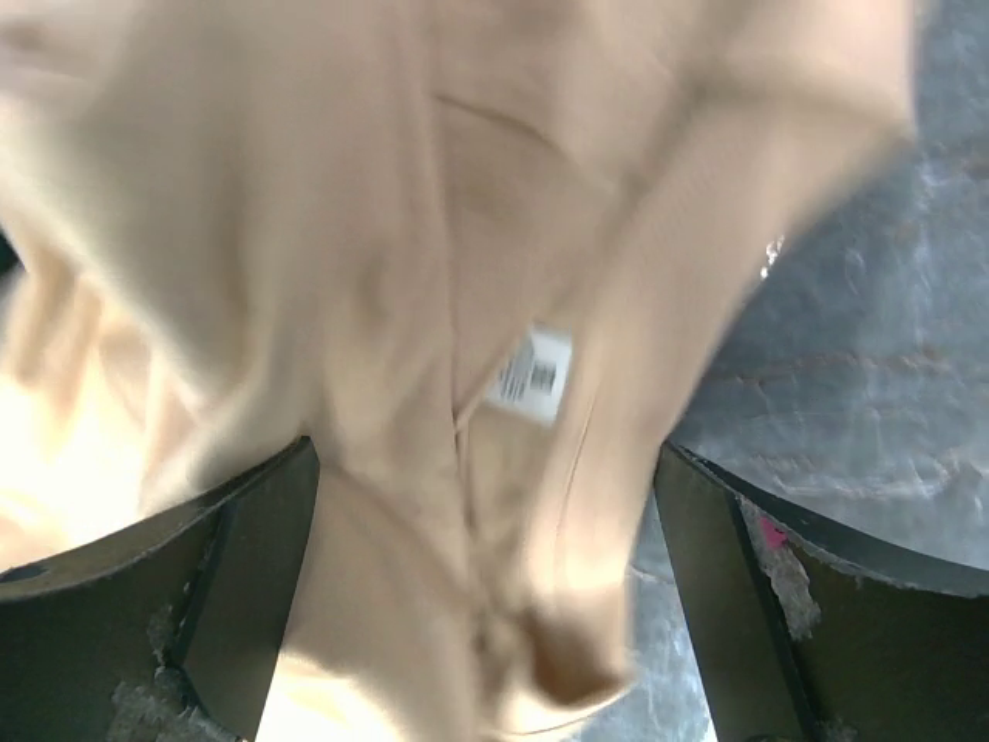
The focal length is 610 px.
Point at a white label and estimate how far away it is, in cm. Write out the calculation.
Position in the image: (530, 385)
Edge pixels: (518, 412), (548, 331)
Size in the image = √((548 − 518)² + (412 − 331)²) = 86 px
Real size ≈ 2.4 cm
Distance from the camera = focal length × real size / size in the image = 610 × 2.4 / 86 = 17.0 cm
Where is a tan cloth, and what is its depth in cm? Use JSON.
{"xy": [297, 217], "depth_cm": 14.9}
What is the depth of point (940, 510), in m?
0.140
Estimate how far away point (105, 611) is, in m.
0.068
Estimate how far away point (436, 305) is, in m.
0.161
